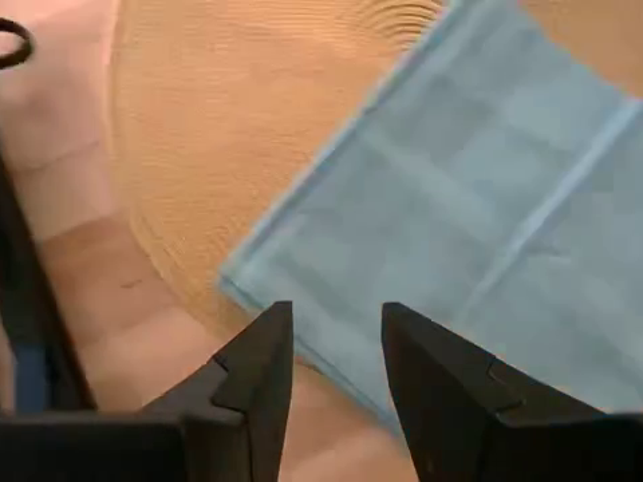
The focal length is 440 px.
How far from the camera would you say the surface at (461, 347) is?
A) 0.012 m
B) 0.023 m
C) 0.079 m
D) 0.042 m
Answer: C)
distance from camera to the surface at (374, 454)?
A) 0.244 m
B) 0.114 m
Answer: A)
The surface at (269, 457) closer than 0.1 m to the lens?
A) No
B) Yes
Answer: B)
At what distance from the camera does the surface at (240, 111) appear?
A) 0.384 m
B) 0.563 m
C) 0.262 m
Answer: C)
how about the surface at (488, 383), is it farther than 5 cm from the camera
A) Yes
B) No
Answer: A)
